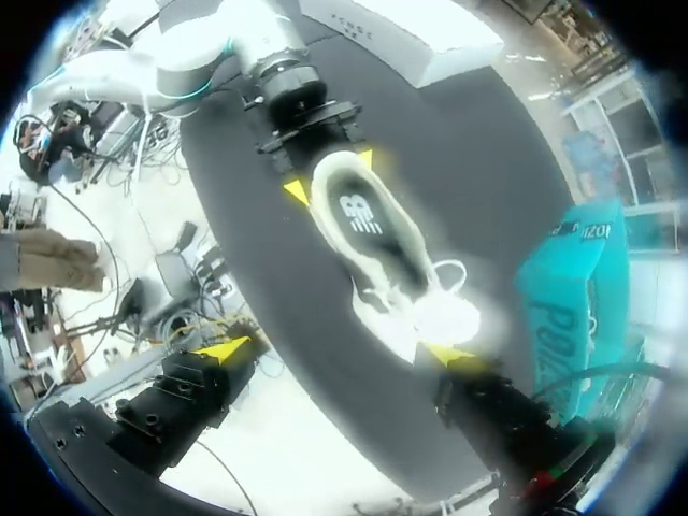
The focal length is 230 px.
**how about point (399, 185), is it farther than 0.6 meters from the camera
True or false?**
false

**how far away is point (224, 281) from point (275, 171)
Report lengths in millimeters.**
roughly 779 millimeters

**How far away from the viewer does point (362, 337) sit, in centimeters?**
roughly 31 centimeters

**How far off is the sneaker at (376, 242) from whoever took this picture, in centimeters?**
roughly 26 centimeters

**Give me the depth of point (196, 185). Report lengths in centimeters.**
roughly 30 centimeters

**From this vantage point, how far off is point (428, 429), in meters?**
roughly 0.31 meters

